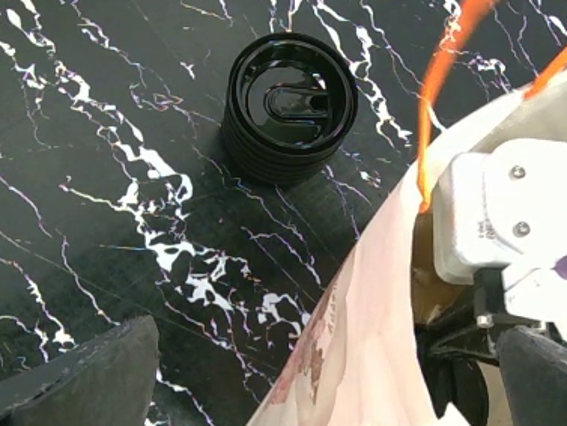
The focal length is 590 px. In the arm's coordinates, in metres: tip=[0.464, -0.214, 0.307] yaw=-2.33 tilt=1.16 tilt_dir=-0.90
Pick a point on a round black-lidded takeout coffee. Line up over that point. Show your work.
Round black-lidded takeout coffee: at (292, 91)
Where the gripper would land: (200, 393)
Offset right in the image ≈ 0.040 m
Offset up in the image ≈ 0.208 m
Image right, in the arm's axes = (cos(yaw), sin(yaw)) = (cos(-2.33), sin(-2.33)) = (-0.688, -0.725)
Image up, in the arm's axes = (-sin(yaw), cos(yaw)) = (0.725, -0.688)
Move = offset right * image right + offset up * image up = 0.040 * (-0.688, -0.725) + 0.208 * (0.725, -0.688) = (0.123, -0.172) m
Goal = tip + move = (0.464, -0.214) + (0.123, -0.172) = (0.587, -0.386) m
Distance to move = sqrt(0.123^2 + (-0.172)^2) = 0.211 m
Lined up before the move (within 0.02 m)? 0.211 >= 0.02, so no
